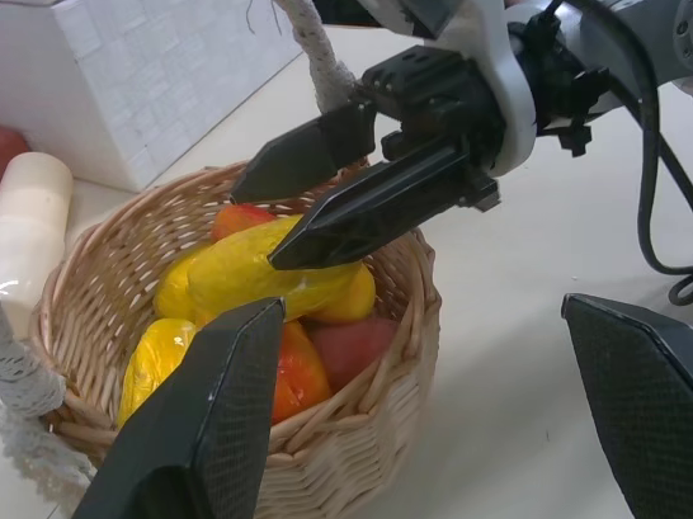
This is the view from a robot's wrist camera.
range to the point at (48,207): 42.4cm
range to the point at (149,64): 44.6cm
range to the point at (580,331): 9.4cm
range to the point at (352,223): 16.3cm
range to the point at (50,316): 23.4cm
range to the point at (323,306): 23.3cm
